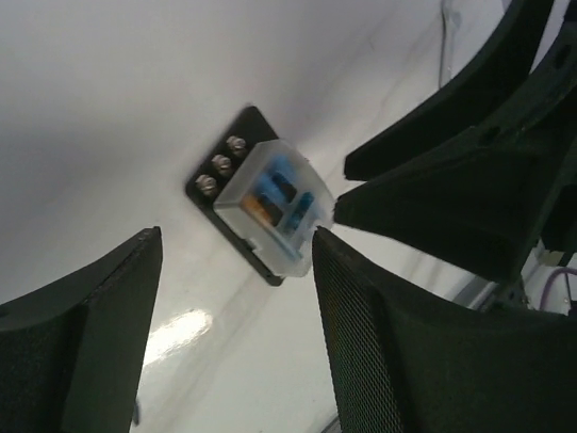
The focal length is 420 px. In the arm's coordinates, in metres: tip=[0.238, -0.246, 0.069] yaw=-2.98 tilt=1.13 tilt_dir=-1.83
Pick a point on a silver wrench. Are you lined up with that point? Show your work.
Silver wrench: at (450, 16)
Where the gripper would land if it went straight down: (136, 231)
Gap right in the image: about 0.344 m
Gap up in the image: about 0.214 m
Image right, in the arm's axes = (cos(yaw), sin(yaw)) = (cos(-2.98), sin(-2.98)) = (-0.987, -0.161)
Image up, in the arm's axes = (-sin(yaw), cos(yaw)) = (0.161, -0.987)
Move = gap right * image right + gap up * image up = 0.344 * (-0.987, -0.161) + 0.214 * (0.161, -0.987) = (-0.305, -0.267) m
Goal = tip + move = (0.238, -0.246) + (-0.305, -0.267) = (-0.067, -0.513) m
Distance to move = sqrt((-0.305)^2 + (-0.267)^2) = 0.405 m
Lined up (within 0.02 m)? 0.405 >= 0.02, so no
